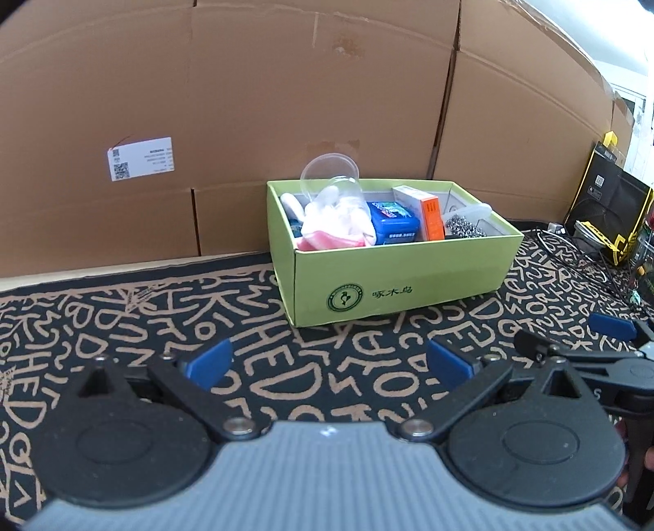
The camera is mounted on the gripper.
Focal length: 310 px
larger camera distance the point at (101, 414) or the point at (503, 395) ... The point at (503, 395)
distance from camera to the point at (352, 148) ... 37.1cm
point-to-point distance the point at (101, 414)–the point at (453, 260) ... 30.3cm
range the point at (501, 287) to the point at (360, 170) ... 25.5cm
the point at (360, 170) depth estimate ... 39.3cm
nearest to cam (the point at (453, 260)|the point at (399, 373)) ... The point at (399, 373)
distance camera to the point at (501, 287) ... 37.7cm
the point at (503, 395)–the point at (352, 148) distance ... 35.0cm
